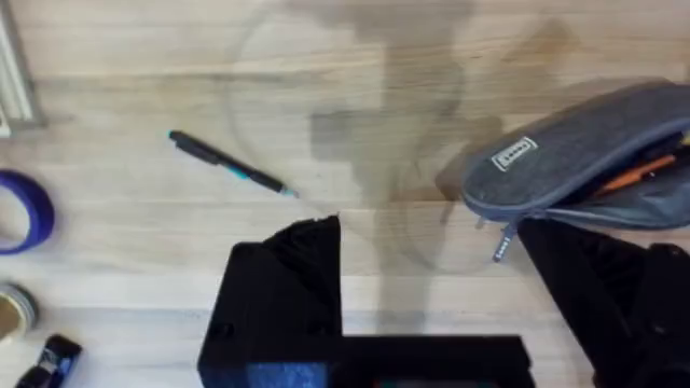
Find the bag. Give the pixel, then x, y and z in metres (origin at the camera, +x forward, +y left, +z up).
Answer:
(583, 151), at (0.327, -0.202, 0.039)

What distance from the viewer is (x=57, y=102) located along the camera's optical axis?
413 millimetres

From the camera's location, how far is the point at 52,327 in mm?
498

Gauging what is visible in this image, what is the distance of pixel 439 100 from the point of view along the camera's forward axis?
0.394 meters

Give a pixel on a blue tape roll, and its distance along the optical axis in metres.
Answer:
[22,210], 0.453 metres

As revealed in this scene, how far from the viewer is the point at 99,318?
1.611ft

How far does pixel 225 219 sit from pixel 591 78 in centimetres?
40.4

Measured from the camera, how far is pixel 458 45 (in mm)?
378

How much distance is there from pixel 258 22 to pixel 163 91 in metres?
0.121

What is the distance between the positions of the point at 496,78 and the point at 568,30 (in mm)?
76

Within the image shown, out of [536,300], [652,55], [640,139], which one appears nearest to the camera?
[640,139]

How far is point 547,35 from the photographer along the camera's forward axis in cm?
37.2

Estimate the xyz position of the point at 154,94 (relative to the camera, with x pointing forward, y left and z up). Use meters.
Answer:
(0.405, 0.193, 0.107)

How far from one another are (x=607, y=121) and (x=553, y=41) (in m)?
0.091

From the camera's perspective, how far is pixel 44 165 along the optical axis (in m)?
0.434

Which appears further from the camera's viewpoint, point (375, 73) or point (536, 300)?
point (536, 300)

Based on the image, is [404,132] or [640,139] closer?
[640,139]

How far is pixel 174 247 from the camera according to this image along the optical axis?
1.498 feet

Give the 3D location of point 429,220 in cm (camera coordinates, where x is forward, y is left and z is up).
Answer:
(43.3, -9.7, -2.5)
